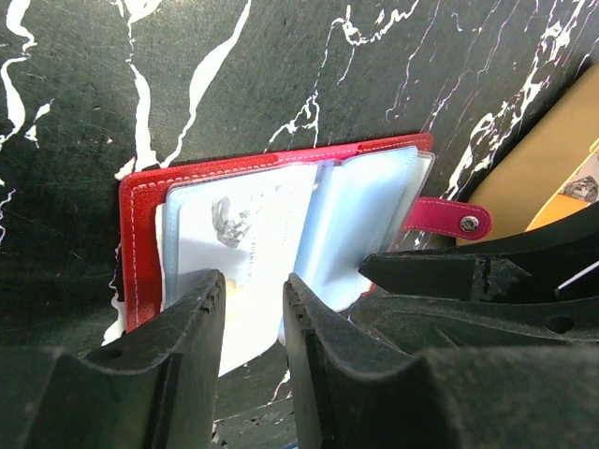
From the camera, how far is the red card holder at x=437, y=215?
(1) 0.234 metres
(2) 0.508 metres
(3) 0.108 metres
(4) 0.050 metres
1
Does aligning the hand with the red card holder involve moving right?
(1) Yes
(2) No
1
